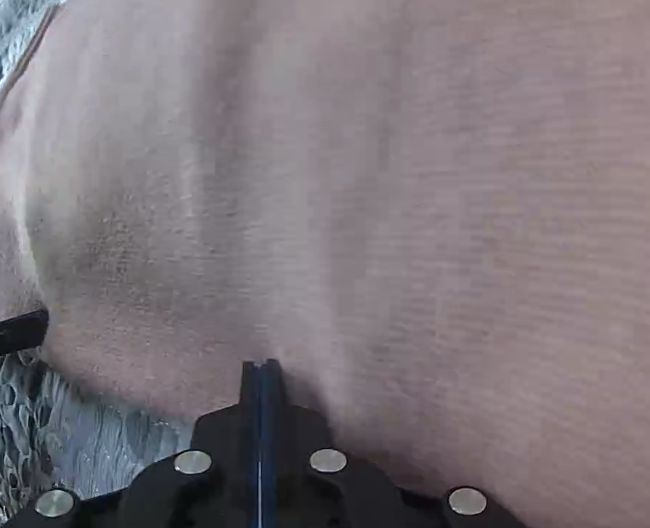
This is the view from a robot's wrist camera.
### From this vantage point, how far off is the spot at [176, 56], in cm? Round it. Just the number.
14

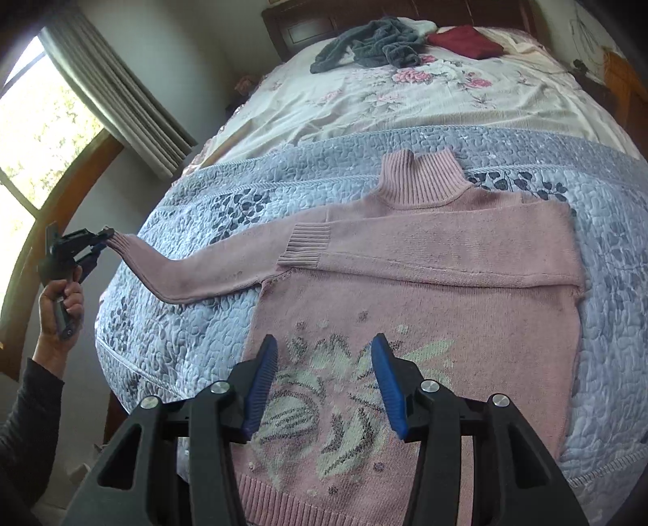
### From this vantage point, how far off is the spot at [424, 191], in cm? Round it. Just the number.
38

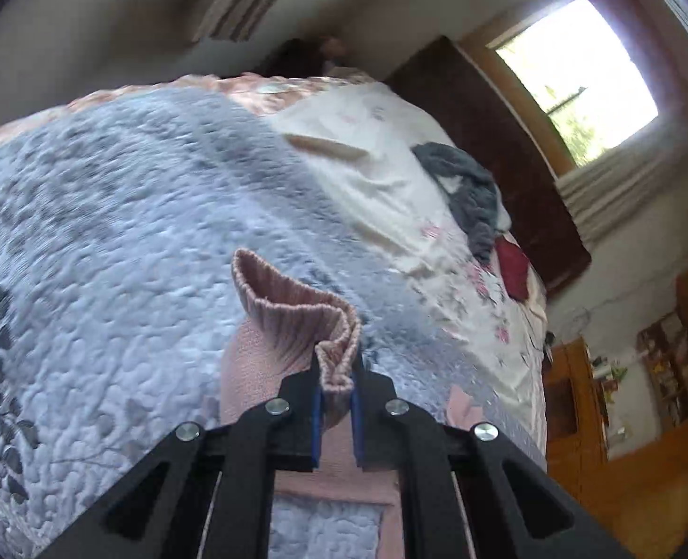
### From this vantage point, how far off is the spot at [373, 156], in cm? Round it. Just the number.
73

